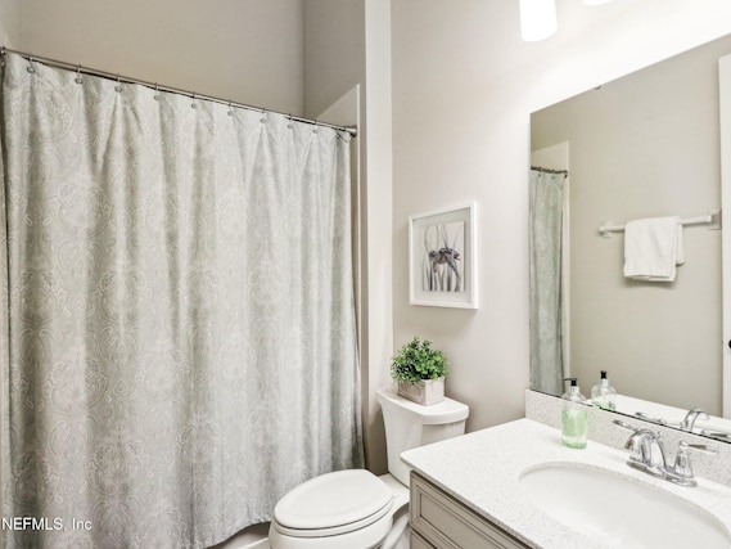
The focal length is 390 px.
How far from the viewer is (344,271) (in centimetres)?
181

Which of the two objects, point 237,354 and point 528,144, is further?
point 237,354

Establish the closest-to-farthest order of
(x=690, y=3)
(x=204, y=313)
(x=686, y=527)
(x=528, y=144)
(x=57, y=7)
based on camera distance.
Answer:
1. (x=686, y=527)
2. (x=690, y=3)
3. (x=528, y=144)
4. (x=204, y=313)
5. (x=57, y=7)

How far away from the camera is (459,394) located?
1.53 metres

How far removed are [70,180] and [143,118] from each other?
0.33m

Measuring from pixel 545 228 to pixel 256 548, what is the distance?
1709 mm

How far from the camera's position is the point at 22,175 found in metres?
1.23

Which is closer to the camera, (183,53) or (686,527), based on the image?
(686,527)

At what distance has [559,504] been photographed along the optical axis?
0.92 meters

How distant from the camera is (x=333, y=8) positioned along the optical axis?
2102 mm

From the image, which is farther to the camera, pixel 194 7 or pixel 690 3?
pixel 194 7

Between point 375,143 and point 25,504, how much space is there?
189cm

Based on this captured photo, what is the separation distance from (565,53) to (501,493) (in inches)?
46.8

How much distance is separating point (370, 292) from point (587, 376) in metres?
0.96

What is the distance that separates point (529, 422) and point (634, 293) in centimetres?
49

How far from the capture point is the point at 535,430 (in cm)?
114

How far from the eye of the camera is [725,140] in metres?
0.83

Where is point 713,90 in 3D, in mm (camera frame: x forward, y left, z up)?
(864, -771, 407)

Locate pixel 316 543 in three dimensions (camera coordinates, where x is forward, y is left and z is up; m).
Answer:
(1.14, 0.15, -0.80)

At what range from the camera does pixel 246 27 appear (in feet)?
7.64

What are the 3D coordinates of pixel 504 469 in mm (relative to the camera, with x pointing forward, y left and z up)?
(895, -320, -451)

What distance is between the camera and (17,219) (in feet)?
3.95

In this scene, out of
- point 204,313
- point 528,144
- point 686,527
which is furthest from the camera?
point 204,313
